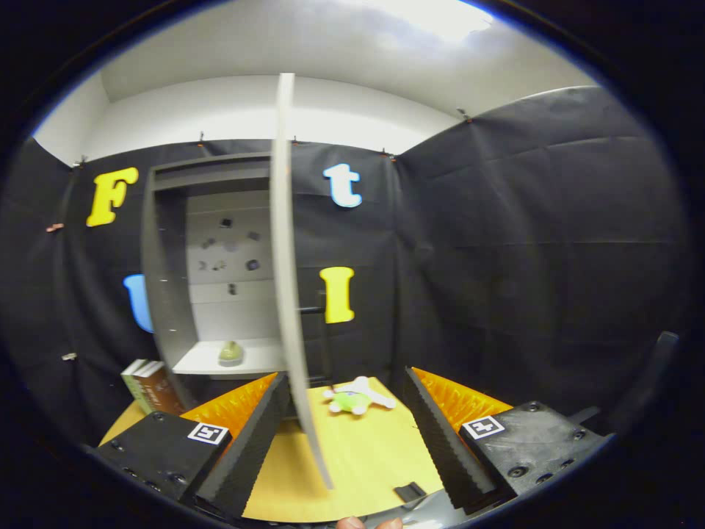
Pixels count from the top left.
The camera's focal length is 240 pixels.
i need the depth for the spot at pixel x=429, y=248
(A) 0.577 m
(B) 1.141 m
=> B
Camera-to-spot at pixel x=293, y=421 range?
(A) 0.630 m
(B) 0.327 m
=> A
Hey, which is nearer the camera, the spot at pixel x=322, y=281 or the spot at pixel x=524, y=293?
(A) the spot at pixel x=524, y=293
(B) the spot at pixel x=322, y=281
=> A
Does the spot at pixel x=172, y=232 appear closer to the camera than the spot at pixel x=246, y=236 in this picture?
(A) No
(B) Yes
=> B
